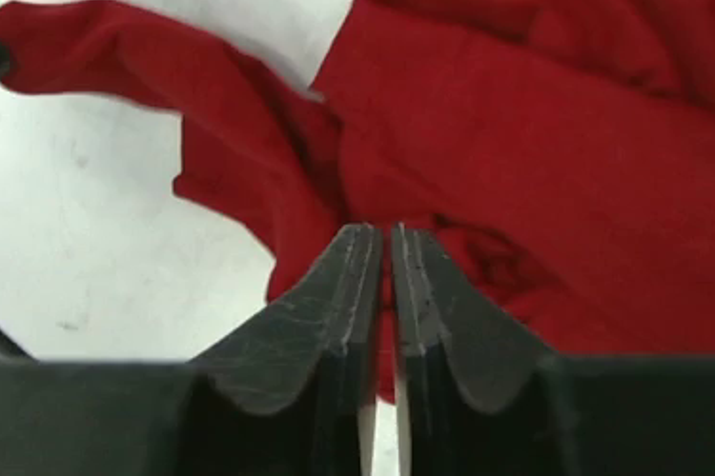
Projected onto the approach axis, the distance from the fingertips to the red cloth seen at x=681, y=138 comes to 10.1 cm.
With respect to the fingers, the red cloth is located on the right.
